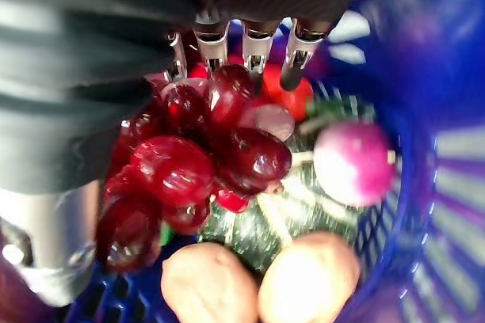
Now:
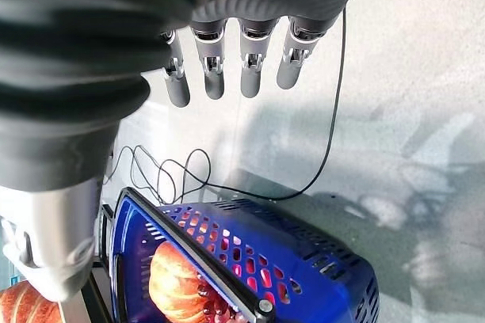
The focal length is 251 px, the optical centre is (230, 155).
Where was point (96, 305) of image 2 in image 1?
out of view
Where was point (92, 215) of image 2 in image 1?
on the gripper
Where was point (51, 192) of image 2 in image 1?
on the gripper
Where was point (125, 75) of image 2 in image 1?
on the gripper
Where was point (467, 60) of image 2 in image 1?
out of view
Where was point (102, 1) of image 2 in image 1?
on the gripper
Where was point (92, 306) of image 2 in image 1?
out of view
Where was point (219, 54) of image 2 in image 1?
moved
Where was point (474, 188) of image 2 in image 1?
out of view
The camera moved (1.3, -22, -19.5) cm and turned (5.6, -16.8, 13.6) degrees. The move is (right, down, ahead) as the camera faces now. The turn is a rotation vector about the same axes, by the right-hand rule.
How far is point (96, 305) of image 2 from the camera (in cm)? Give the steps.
Match in image 1: out of view, so can't triangulate
Estimated depth ≈ 53.9 cm
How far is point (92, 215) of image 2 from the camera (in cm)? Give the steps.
Match in image 1: it moves with the camera, so can't triangulate
Estimated depth ≈ 7.0 cm
